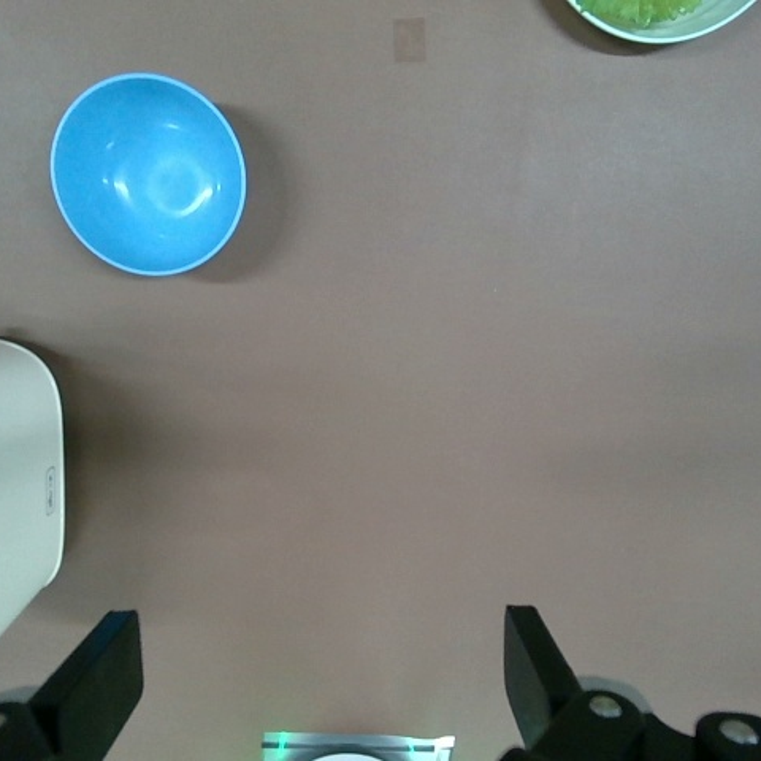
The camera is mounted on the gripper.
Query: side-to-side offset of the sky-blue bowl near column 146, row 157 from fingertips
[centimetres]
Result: Close to 15.4 cm left.
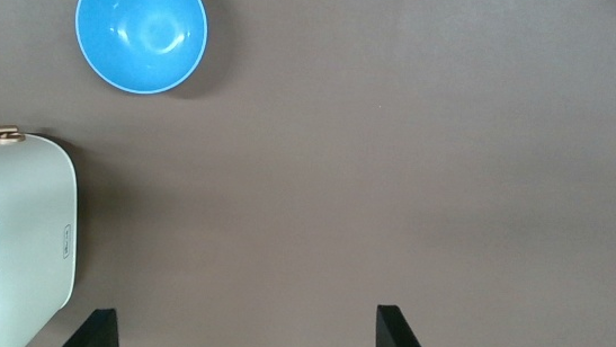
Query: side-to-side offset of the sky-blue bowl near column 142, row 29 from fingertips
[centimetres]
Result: Close to 14.0 cm left.
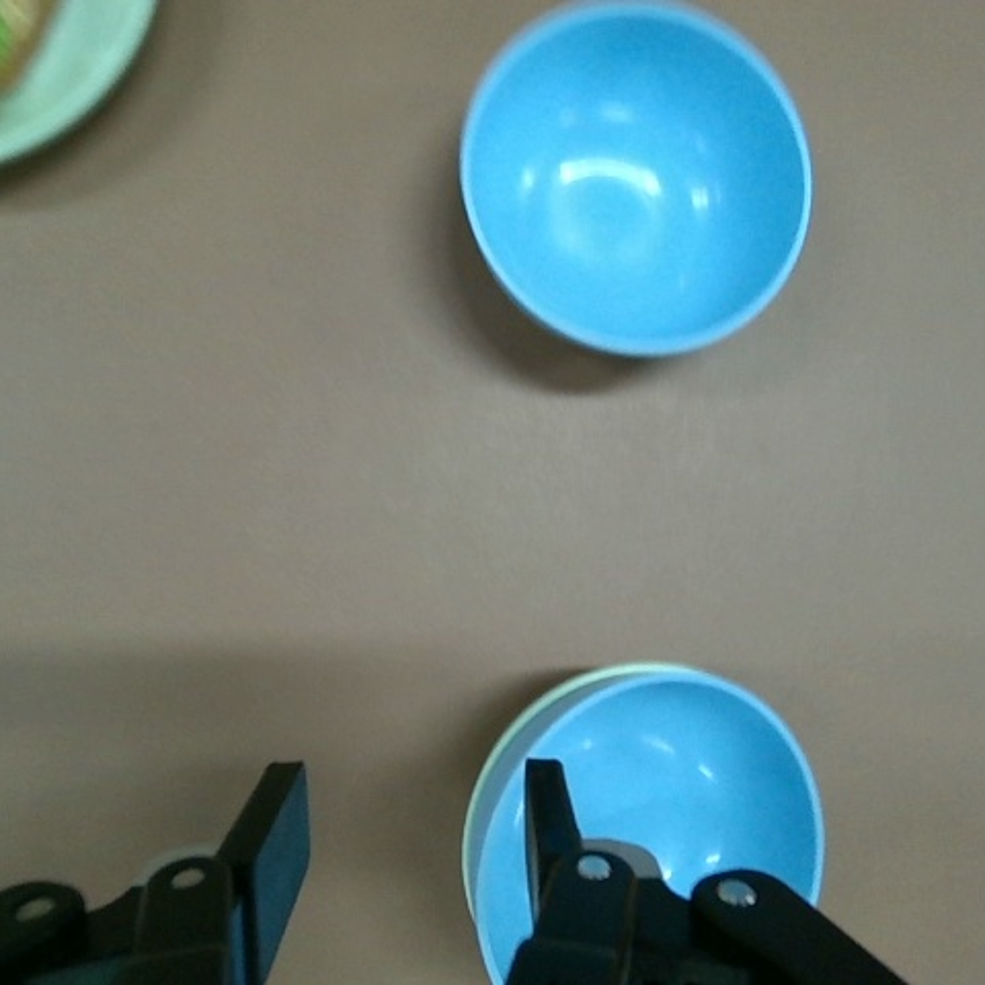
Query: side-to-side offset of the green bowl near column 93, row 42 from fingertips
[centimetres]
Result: Close to 14.2 cm left.
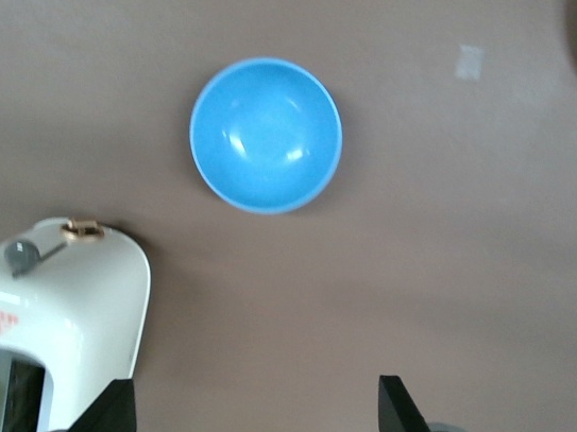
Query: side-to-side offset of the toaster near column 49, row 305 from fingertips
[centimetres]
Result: Close to 15.9 cm left.
